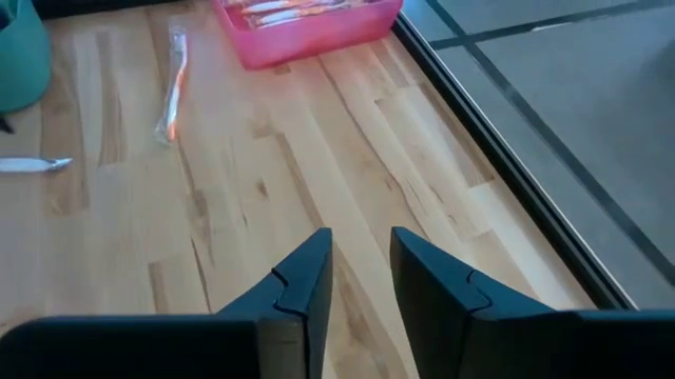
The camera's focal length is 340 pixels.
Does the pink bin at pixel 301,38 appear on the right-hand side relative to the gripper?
no
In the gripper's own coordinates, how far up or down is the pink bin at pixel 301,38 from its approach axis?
Go 80 millimetres up.
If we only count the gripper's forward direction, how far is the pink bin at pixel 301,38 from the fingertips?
Still 403 millimetres.
